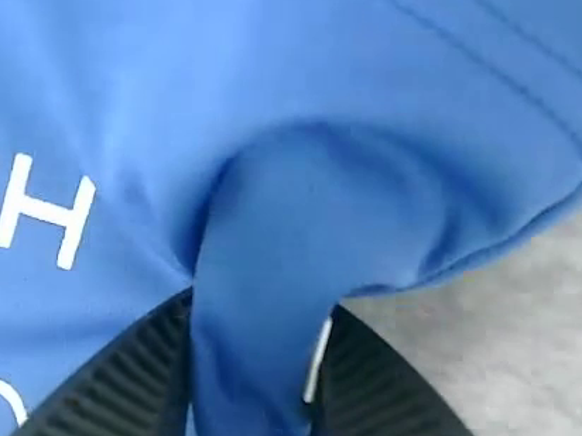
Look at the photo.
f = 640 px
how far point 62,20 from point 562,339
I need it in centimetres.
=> Just about 15.3 cm.
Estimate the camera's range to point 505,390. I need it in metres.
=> Roughly 0.186 m from the viewpoint.
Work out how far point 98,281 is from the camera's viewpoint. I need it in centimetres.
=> Around 15.6 cm.
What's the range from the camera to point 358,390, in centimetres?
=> Somewhere near 10.2 cm.
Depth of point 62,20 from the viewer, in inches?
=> Roughly 5.4 in.
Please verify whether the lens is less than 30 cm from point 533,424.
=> Yes
